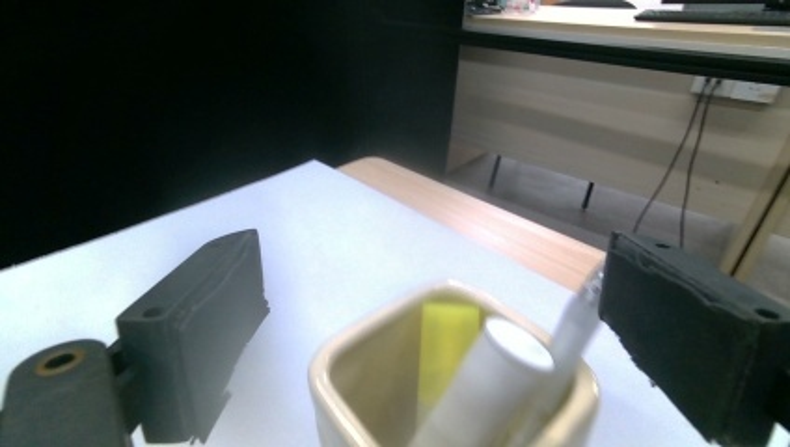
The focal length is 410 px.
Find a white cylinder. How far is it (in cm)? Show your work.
Pixel: (505, 365)
Edges: (454, 379), (514, 416)
Size in pixels = √((514 - 454)² + (416 - 379)²) = 70 px
Actual size ≈ 2.2 cm
Depth = focal length × actual size / size in pixels = 410 × 2.2 / 70 = 12.9 cm
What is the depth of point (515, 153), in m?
1.526
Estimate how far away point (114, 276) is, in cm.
35.8
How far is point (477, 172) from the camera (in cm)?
201.1
